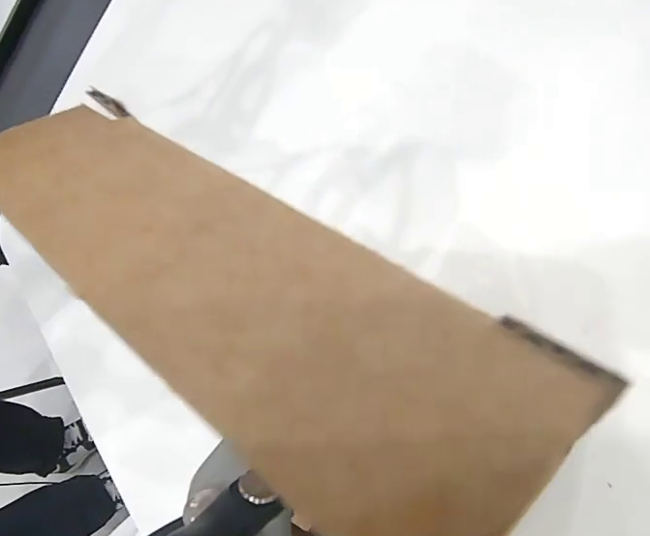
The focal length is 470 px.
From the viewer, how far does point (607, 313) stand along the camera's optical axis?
0.598 feet

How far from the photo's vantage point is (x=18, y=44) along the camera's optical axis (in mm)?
856

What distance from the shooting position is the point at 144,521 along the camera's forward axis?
28.1 centimetres

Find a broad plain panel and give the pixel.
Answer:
(264,322)

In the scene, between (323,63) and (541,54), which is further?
(323,63)

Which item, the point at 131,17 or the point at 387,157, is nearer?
the point at 387,157

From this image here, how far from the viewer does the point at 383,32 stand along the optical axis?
0.25 m

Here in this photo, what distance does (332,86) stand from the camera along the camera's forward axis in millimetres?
262

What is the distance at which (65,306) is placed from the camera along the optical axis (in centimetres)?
35.1

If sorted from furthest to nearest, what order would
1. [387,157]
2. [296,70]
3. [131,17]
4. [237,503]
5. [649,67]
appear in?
[131,17] > [296,70] > [387,157] > [649,67] > [237,503]

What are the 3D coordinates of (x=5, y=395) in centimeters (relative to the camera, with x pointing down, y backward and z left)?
(27.9, -99.3, 70.7)

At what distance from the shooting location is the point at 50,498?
2.692ft

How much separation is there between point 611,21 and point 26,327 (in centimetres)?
141.0

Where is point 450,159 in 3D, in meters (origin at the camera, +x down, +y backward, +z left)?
(-0.050, -0.225, -0.058)

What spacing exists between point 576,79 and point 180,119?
234mm

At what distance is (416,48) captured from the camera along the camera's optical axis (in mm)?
242

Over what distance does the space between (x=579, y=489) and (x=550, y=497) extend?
12 mm

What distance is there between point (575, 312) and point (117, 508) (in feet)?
3.23
